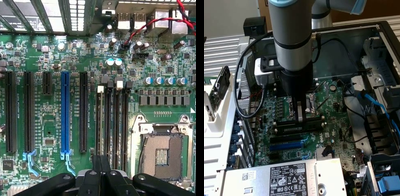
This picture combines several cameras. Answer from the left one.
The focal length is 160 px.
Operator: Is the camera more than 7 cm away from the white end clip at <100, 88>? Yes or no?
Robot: Yes.
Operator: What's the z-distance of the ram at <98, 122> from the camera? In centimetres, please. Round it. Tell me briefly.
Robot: Roughly 19 cm from the viewpoint.
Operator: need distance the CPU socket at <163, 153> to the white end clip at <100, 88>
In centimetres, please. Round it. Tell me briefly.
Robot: Straight line: 11 cm.
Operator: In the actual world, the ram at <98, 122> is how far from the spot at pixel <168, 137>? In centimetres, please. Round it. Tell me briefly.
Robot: About 9 cm.
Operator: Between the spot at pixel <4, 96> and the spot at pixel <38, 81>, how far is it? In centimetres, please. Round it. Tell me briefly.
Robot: Looks like 4 cm.
